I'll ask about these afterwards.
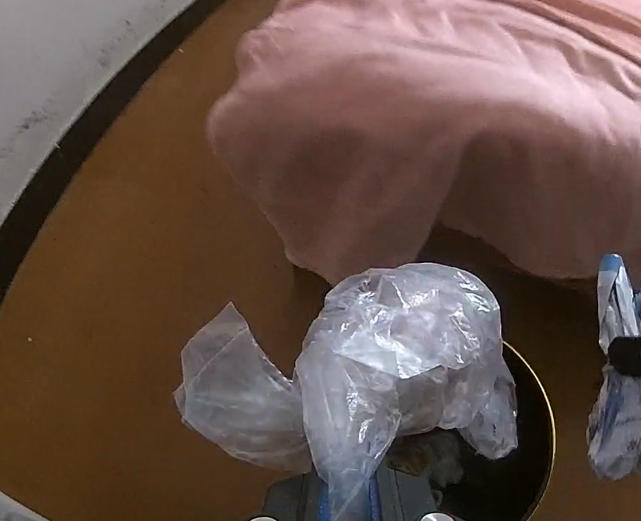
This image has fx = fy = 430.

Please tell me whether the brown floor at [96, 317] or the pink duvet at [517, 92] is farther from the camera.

The brown floor.

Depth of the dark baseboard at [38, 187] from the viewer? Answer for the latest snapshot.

Approx. 76.1 cm.

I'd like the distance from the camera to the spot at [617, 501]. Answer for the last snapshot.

Approx. 50.1 cm.

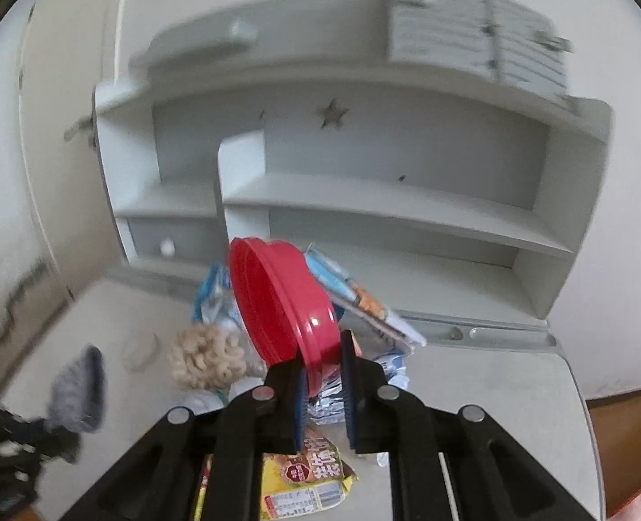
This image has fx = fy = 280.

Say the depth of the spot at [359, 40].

Approx. 31.1 cm.

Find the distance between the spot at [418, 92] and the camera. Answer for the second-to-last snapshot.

Approx. 31.7 cm.

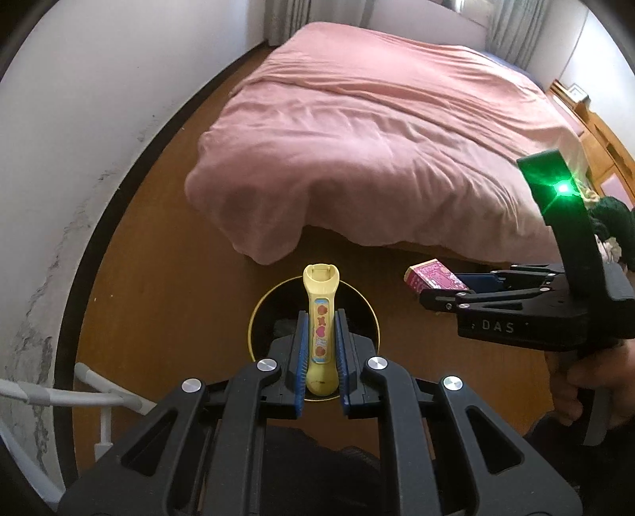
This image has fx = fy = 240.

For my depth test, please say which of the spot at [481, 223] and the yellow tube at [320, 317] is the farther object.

The spot at [481, 223].

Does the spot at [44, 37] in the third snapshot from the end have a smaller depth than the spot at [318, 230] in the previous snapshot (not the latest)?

No.

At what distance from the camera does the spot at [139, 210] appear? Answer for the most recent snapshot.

Approx. 75.3 cm.

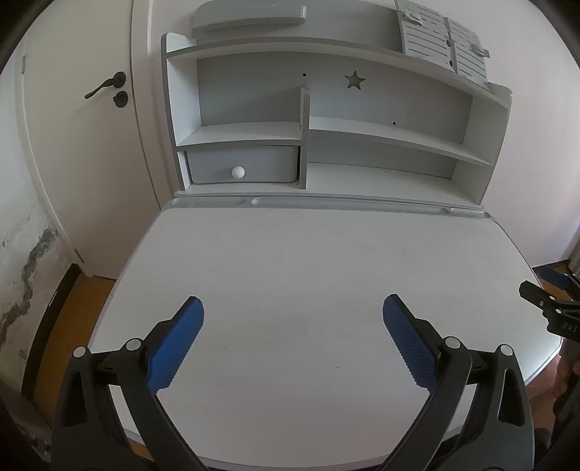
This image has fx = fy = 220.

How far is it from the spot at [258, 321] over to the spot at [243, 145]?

Approx. 30.6 cm.

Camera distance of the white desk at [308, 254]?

Approx. 30.4 cm.

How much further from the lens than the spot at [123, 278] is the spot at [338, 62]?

Approx. 12.8 cm.

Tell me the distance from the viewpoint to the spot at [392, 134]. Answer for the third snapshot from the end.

Approx. 38.0 cm.

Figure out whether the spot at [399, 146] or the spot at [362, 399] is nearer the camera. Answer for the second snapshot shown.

The spot at [362, 399].

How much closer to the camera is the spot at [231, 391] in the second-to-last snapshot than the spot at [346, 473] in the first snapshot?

2.6 cm.

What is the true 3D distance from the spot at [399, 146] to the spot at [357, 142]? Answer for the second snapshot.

Approx. 6.6 cm.

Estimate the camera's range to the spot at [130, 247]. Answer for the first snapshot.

Approx. 74.8 cm.

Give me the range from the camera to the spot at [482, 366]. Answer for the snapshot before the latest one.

Approx. 64.8 cm.

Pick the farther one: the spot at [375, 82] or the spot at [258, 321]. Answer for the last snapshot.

The spot at [375, 82].

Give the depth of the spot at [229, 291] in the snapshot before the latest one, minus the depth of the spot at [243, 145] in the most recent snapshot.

28.6 cm.

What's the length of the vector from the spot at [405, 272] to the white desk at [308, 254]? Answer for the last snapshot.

Approx. 13.9 cm.

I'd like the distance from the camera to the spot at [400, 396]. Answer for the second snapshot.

Approx. 7.1 cm.

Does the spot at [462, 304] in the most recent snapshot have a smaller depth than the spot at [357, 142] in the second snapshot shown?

Yes.

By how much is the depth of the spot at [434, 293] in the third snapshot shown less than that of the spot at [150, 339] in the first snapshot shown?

47.5 cm.

